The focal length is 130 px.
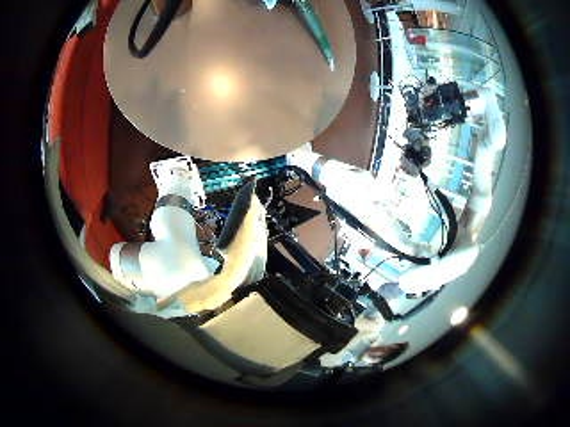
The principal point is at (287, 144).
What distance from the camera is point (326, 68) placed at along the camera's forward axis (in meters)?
0.446

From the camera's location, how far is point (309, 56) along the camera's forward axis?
1.283 feet

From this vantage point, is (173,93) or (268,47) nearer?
(173,93)

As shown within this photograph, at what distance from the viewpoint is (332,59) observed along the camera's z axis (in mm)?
427

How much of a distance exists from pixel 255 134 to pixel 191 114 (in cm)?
16.9

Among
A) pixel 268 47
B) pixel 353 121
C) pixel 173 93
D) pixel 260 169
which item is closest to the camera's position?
pixel 173 93

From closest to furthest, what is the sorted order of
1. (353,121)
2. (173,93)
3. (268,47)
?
(173,93)
(268,47)
(353,121)

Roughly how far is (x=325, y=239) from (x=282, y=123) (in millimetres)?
3241

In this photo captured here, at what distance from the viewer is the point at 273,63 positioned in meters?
0.335

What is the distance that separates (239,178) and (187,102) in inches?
11.48

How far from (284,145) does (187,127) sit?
27.3 centimetres

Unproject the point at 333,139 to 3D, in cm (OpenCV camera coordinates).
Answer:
(66.4, -6.9, 185.3)

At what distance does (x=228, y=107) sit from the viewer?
0.997ft

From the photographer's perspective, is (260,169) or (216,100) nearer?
(216,100)

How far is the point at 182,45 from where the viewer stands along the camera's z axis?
0.200 metres

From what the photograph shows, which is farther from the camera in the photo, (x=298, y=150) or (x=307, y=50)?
(x=298, y=150)

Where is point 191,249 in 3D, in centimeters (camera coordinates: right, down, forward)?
(-14.2, 15.7, 13.7)

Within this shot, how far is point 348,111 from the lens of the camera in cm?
191.4

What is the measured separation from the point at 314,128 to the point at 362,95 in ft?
7.076

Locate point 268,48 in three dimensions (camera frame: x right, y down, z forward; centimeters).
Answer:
(-5.1, -25.9, 31.5)

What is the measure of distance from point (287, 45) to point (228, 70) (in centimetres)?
19.3

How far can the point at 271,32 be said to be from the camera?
30.4 cm

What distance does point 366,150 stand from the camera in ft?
8.520
